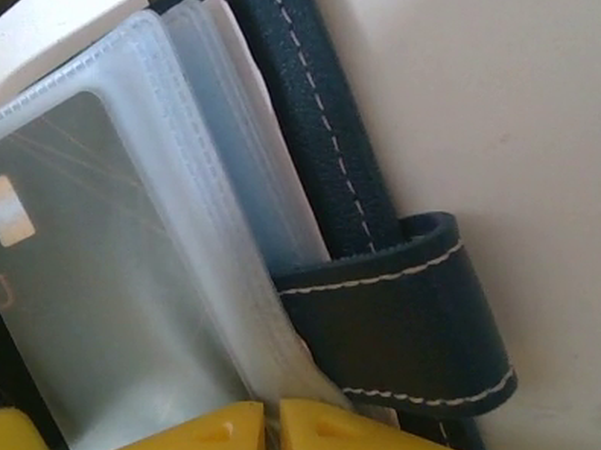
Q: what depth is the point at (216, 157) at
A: Roughly 7.9 centimeters
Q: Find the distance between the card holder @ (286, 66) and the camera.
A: Roughly 7.9 centimeters
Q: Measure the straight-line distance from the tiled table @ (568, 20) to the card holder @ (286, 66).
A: Roughly 3.3 centimeters
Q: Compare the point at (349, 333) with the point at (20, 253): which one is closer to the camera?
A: The point at (349, 333)
